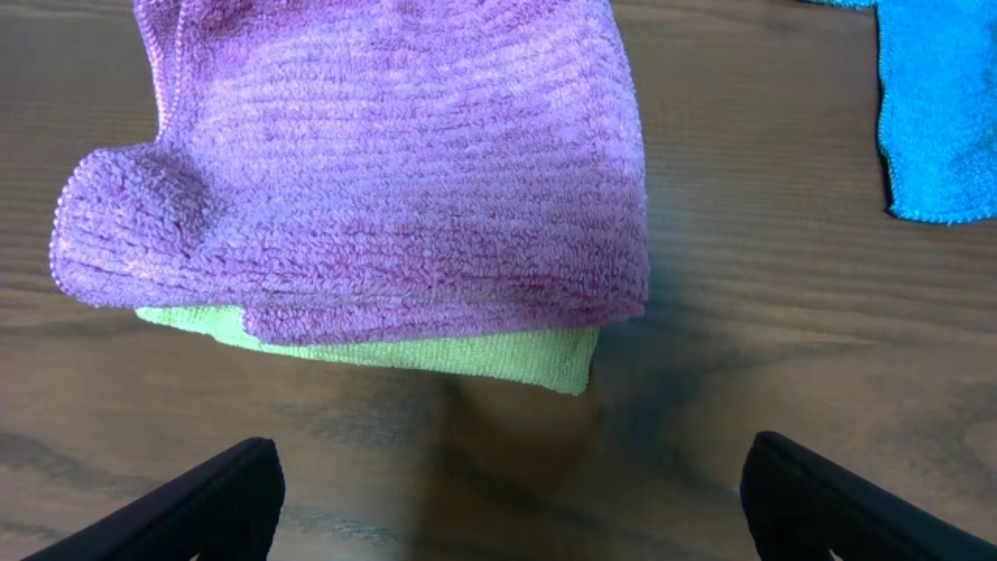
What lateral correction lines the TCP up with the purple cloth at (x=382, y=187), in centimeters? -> 3.5 cm to the left
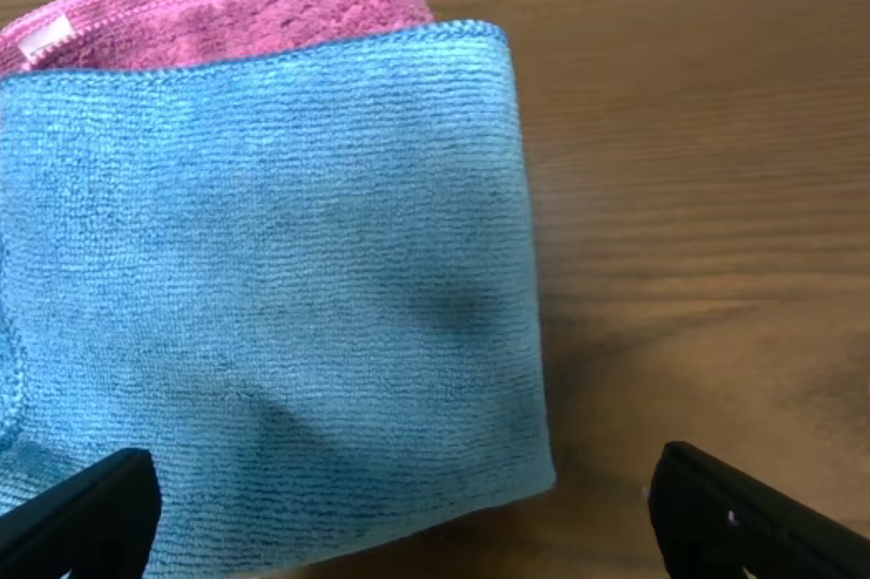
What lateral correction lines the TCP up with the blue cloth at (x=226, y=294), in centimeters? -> 4.1 cm to the left
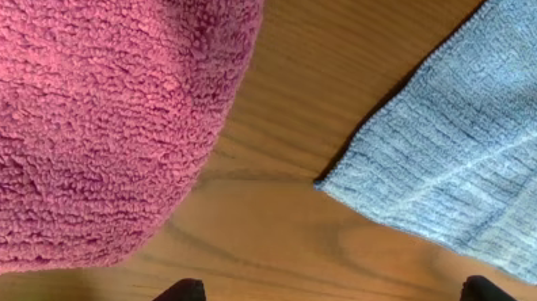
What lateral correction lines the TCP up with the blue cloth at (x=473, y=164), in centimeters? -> 9.8 cm to the right
